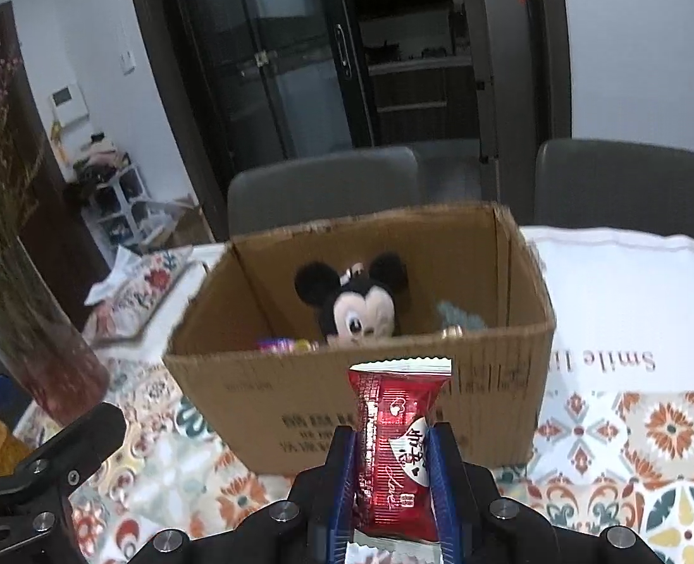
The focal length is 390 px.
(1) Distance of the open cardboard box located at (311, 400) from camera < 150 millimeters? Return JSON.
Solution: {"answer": false}
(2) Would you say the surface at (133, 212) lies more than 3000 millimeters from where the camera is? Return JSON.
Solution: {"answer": false}
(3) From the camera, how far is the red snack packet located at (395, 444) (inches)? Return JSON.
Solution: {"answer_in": 4.2}
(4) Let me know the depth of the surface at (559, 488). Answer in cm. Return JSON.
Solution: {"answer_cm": 23.2}
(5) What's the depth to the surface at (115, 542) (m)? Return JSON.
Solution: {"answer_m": 0.272}
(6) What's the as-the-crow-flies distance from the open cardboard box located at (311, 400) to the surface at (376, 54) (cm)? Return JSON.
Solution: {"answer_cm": 353.7}
